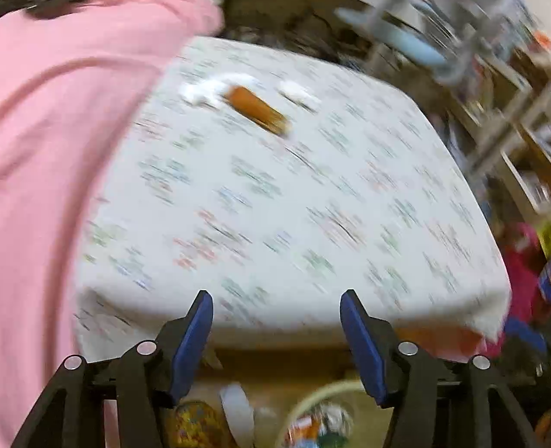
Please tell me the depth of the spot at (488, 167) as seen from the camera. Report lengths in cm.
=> 75 centimeters.
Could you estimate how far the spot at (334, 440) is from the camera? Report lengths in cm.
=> 39 centimeters.
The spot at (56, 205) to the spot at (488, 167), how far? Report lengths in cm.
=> 114 centimeters.
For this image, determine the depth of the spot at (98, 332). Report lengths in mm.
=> 155 millimeters.
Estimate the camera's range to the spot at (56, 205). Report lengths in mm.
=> 148 millimeters.
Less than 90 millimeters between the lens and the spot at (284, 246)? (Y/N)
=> N.
